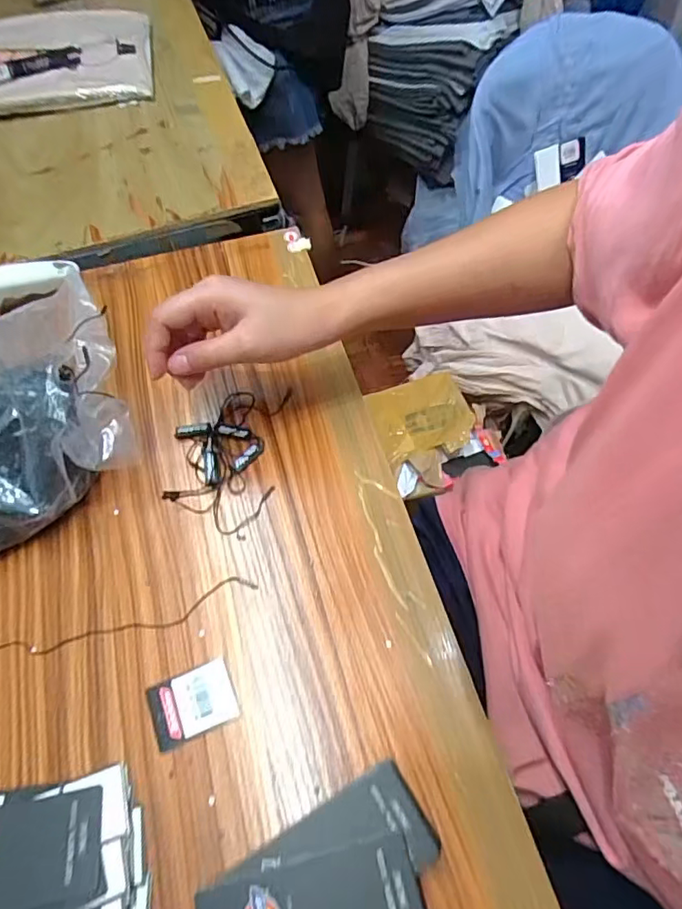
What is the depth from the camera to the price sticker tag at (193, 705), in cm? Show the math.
Edge pixels: (152, 724), (234, 688)
Real size across the view ≈ 5.5 cm
Size in the image = √((234 - 152)² + (724 - 688)²) = 90 px
Focal length ≈ 530 px
Distance from the camera = focal length · real size / size in the image = 530 · 5.5 / 90 = 32.4 cm
